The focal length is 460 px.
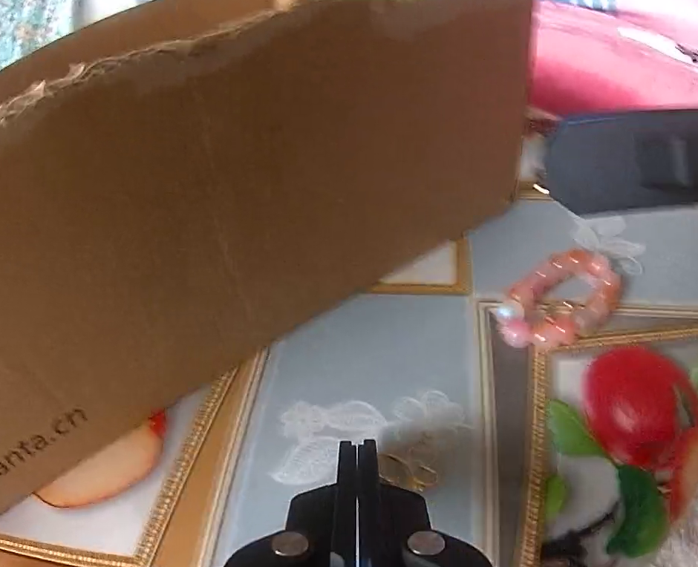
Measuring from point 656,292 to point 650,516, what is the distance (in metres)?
0.101

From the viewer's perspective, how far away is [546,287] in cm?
16.9

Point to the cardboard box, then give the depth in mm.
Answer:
(177, 228), 113 mm

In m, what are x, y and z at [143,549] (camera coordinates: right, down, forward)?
(-0.062, 0.077, 0.109)

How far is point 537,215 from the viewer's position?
0.207m

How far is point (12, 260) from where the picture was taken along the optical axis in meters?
0.087

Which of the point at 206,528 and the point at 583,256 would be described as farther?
the point at 583,256

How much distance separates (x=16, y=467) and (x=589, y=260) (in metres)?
0.232

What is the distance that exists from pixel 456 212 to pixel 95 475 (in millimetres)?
172

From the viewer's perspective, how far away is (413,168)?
0.511 feet

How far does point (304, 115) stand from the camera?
118 millimetres

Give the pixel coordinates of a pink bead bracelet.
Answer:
(566,306)

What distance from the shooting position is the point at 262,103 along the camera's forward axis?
0.108 m

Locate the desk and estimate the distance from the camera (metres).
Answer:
(370, 346), 0.159 metres

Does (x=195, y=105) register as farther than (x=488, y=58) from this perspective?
No

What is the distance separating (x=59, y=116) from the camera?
7.8cm

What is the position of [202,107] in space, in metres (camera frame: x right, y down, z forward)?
(-0.034, -0.043, 0.099)

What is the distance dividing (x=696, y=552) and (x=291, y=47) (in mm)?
181

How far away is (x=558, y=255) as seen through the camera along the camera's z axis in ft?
0.586

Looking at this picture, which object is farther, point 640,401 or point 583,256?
point 583,256
